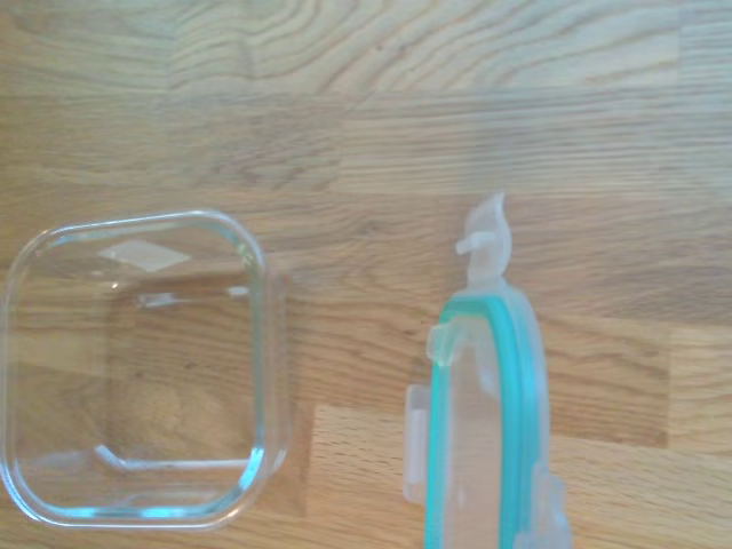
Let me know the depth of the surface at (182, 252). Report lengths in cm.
approx. 34.8 centimeters
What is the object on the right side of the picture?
A clear lid with a teal seal
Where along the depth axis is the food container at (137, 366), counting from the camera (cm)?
approx. 34.5 centimeters
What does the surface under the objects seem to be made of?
Wood
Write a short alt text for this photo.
A clear, empty food container and its teal-sealed lid sit apart on a wooden surface.
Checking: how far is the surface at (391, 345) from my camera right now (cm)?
approx. 31.0 centimeters
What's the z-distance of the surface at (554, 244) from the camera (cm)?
approx. 29.5 centimeters
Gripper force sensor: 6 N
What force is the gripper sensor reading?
The gripper force sensor reads 6 N.
